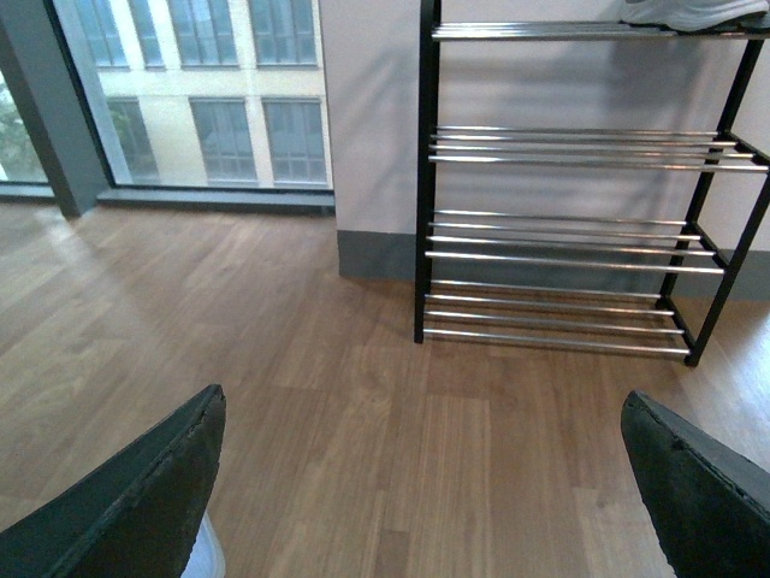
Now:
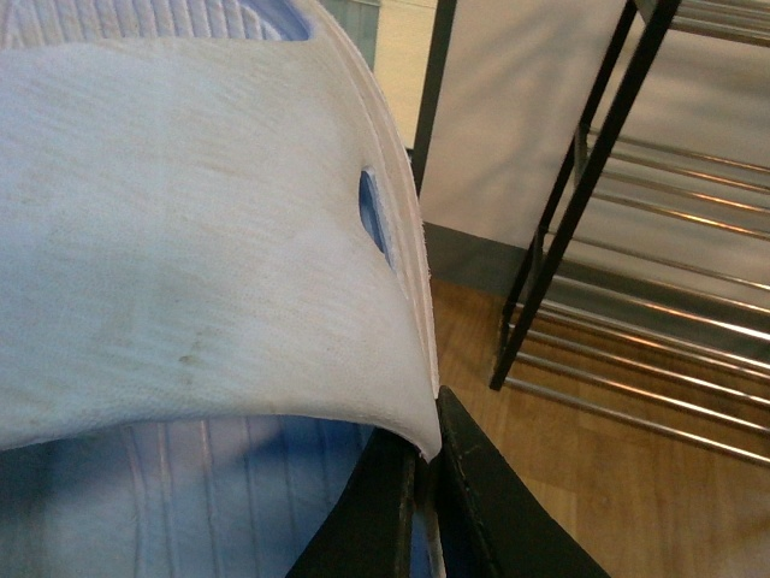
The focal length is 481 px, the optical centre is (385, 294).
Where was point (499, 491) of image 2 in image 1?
on the gripper
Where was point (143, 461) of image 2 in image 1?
hidden
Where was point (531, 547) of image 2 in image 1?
on the gripper
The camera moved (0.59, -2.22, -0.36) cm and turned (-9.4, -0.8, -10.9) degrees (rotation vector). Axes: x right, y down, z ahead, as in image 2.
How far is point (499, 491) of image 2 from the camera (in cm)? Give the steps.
Same point in image 1: it moves with the camera, so can't triangulate
Estimated depth: about 6.9 cm
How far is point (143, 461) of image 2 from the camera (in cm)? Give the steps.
Same point in image 1: hidden, so can't triangulate
Estimated depth: about 12.0 cm
